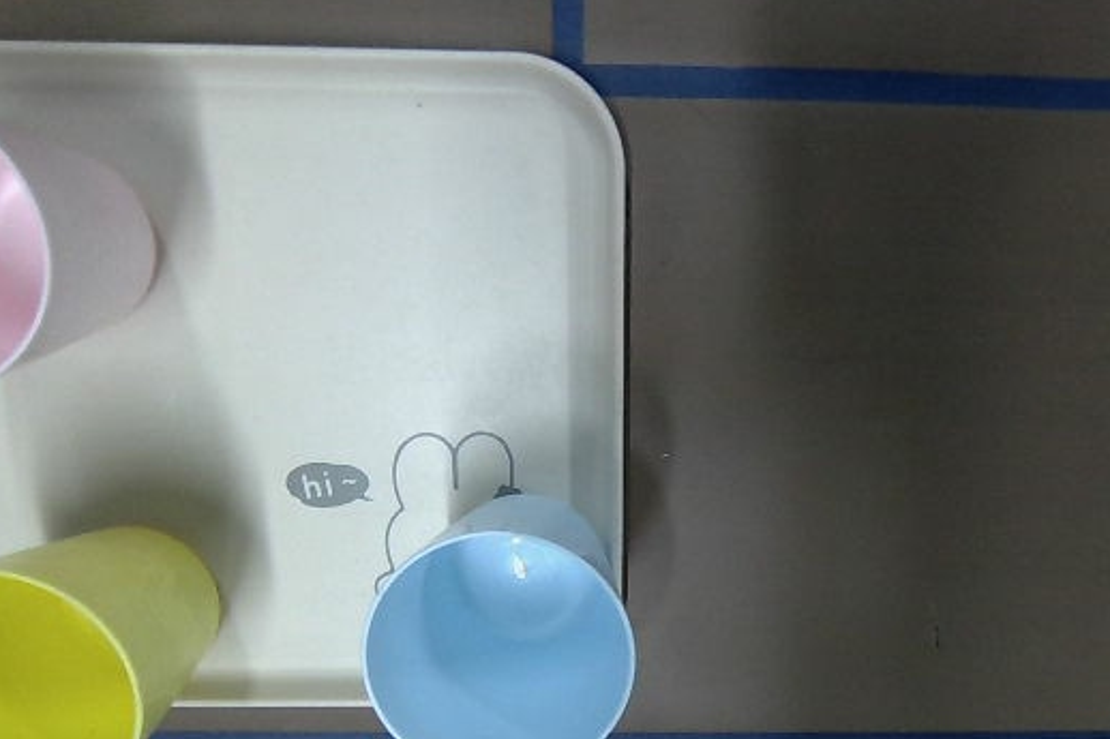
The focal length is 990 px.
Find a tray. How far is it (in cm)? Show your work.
Location: (371, 339)
Endpoints: (302, 50), (302, 703)
Size in the image = 703 - 50 = 653 px
Real size ≈ 22.5 cm
Distance from the camera = focal length · real size / size in the image = 990 · 22.5 / 653 = 34.1 cm
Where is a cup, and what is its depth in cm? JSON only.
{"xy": [99, 620], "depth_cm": 27.1}
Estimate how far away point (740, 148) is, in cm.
32.7
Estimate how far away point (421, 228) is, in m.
0.328
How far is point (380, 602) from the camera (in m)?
0.279
